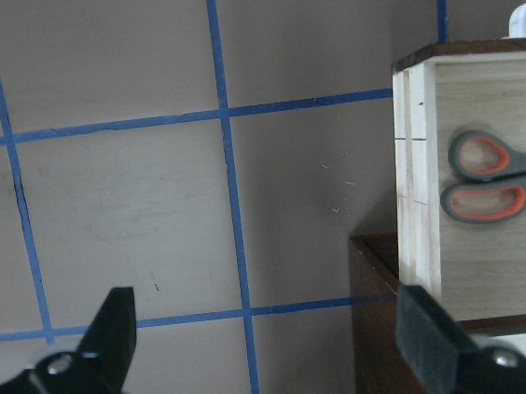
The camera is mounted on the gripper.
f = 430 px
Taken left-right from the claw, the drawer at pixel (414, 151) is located 5.4 inches right.
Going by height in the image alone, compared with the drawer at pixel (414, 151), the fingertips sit lower.
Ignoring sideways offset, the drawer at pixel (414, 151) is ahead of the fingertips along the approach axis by 7.7 inches.
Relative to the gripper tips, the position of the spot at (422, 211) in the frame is higher.
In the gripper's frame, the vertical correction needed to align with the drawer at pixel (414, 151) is 2.1 inches up.
